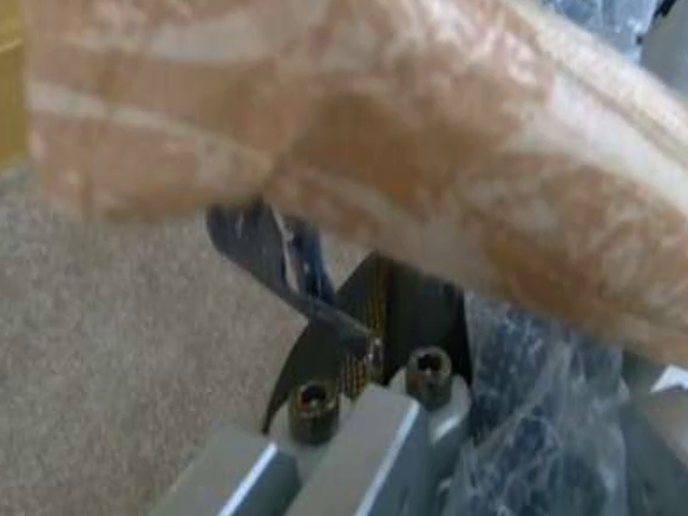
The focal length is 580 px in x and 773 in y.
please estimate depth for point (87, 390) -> 448mm
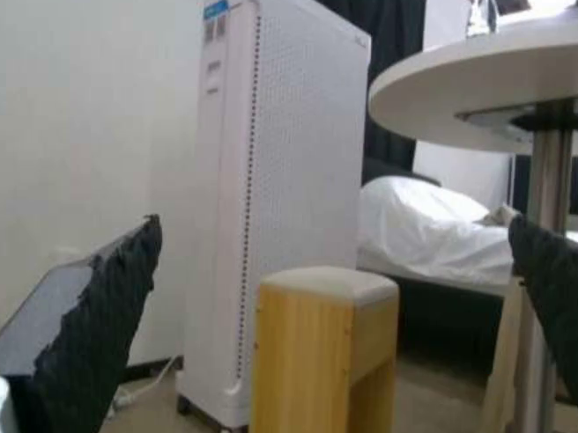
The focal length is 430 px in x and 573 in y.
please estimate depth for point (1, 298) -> 1308mm
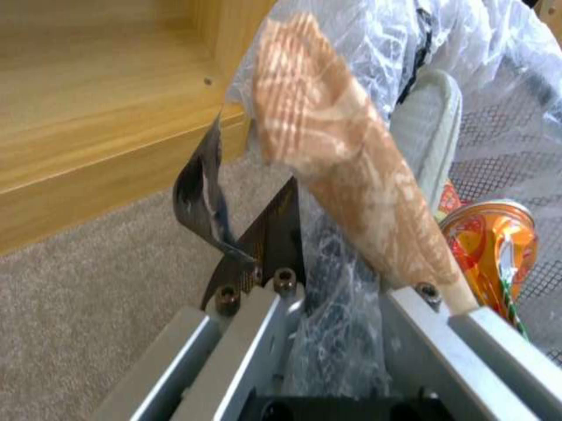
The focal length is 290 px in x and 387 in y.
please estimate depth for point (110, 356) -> 351mm
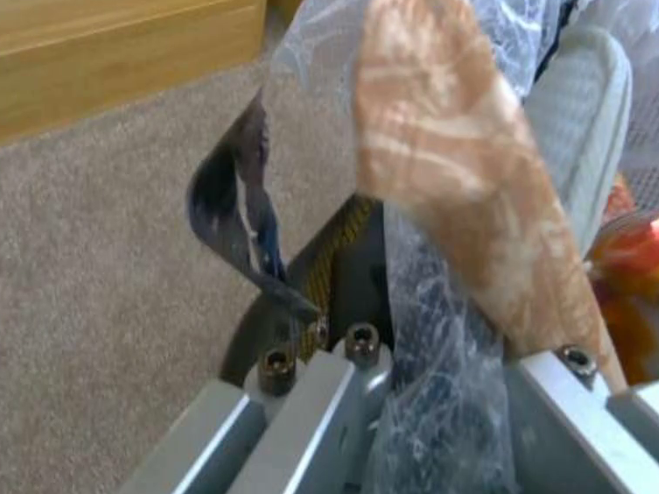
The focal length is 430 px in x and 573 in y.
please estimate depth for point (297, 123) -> 697mm
